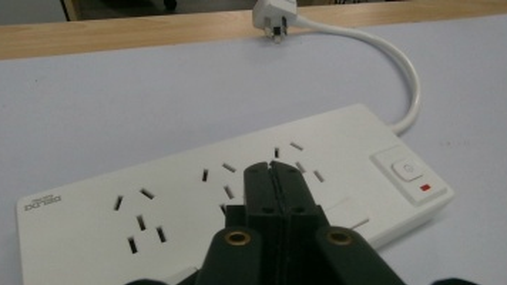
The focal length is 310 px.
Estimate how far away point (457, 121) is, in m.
0.258
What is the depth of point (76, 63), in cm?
24.5
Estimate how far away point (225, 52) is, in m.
0.281
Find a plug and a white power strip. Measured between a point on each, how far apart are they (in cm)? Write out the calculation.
Plug: at (268, 20), depth ~ 29.1 cm
White power strip: at (118, 228), depth ~ 13.7 cm
Offset in the image plane ~ 18.7 cm
Depth offset = 29.1 - 13.7 = 15.4 cm
Straight-line distance = sqrt(offset in the image plane**2 + depth offset**2) = sqrt(18.7**2 + 15.4**2) = 24.2 cm
